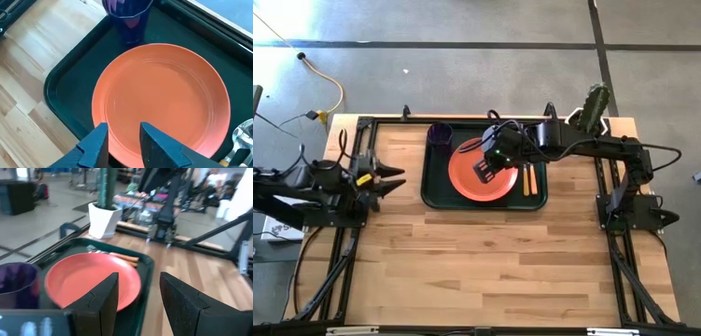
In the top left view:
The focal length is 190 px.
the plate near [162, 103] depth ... 374 millimeters.
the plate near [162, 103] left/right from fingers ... 98 millimeters right.
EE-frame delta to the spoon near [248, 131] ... 246 millimeters right; 118 millimeters down; 198 millimeters forward.
